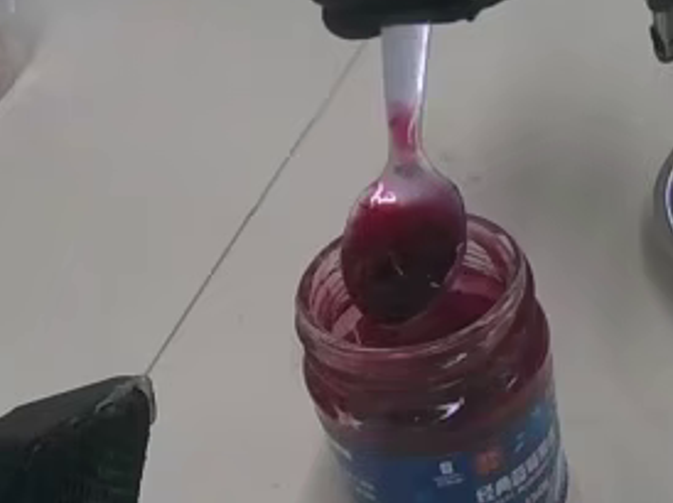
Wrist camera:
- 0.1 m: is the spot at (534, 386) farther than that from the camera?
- yep
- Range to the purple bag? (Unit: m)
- No purple bag in view, so I can't say.
